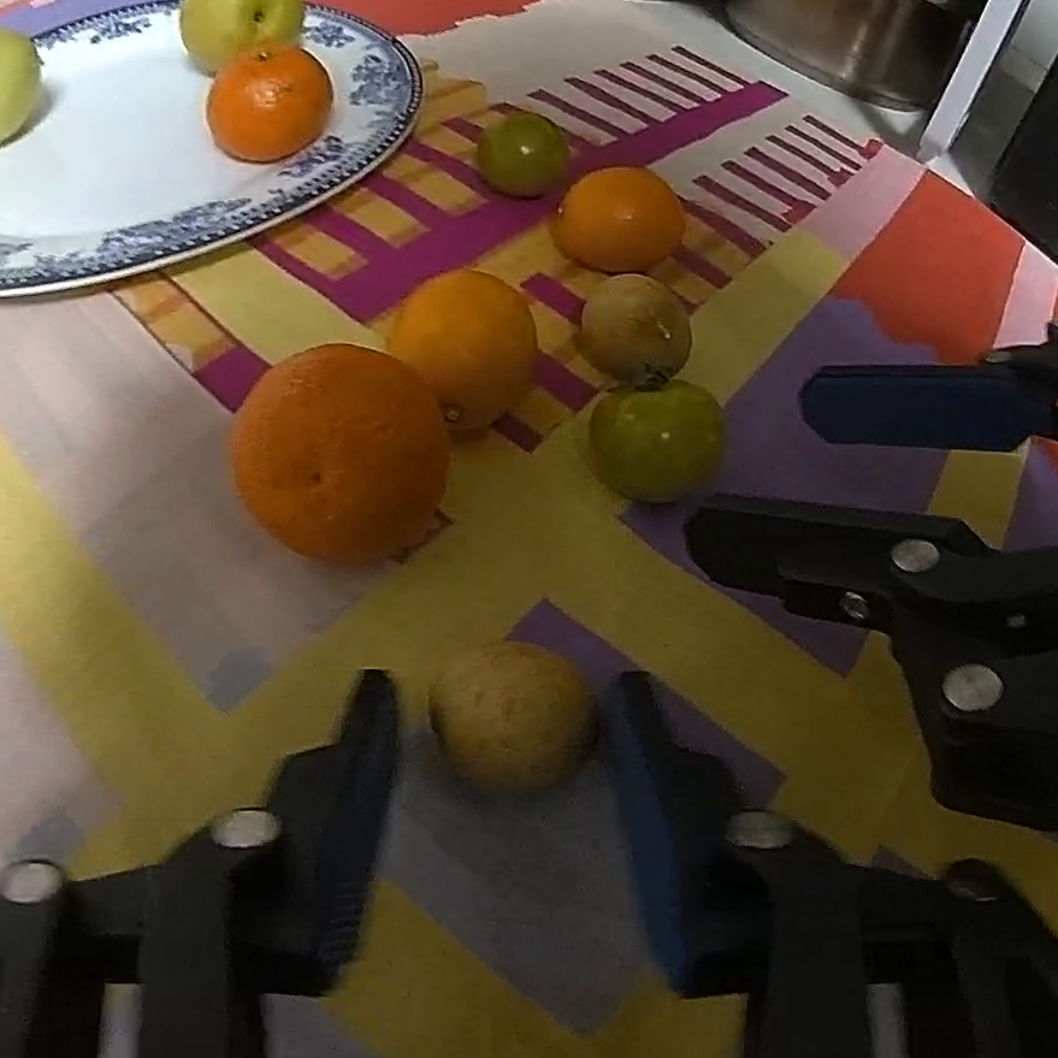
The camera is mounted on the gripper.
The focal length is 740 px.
If the robot picked up the small yellow-brown fruit at (510, 732), it would carry it to the mandarin at (269, 102) by moving it to the left in the frame.
the depth move for the mandarin at (269, 102) to reach the small yellow-brown fruit at (510, 732), relative to the camera, is closer
To reach the small yellow-brown fruit at (510, 732), the blue-patterned white plate at (28, 204) would have to move horizontally in the image, toward the right.
the blue-patterned white plate at (28, 204) is the destination; in depth from the camera, the small yellow-brown fruit at (510, 732) goes farther
The vertical direction in the picture that takes the small yellow-brown fruit at (510, 732) to the mandarin at (269, 102) is up.
